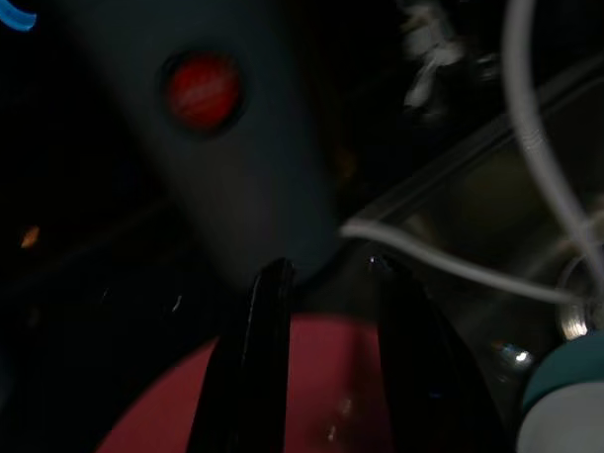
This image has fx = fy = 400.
depth reading for the spot at x=248, y=138 - 236 millimeters.
depth reading for the spot at x=214, y=8 - 204 millimeters.
depth reading for the spot at x=214, y=36 - 208 millimeters.
depth reading for the spot at x=396, y=274 - 93 millimeters.
depth reading for the spot at x=187, y=164 - 239 millimeters.
depth reading for the spot at x=65, y=4 - 193 millimeters.
